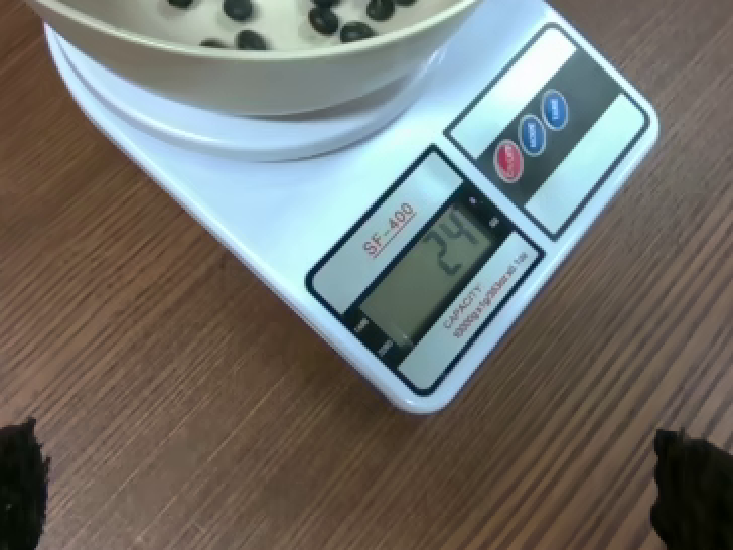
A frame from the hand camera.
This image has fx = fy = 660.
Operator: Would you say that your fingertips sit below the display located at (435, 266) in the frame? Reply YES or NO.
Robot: YES.
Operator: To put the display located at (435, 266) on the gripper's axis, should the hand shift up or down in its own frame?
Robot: Move down.
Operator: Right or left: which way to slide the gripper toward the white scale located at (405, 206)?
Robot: Right, I think.
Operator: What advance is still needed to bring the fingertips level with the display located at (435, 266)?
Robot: 0.124 m or so.
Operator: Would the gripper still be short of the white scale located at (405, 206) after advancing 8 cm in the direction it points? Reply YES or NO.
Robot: YES
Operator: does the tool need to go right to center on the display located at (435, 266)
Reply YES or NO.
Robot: YES
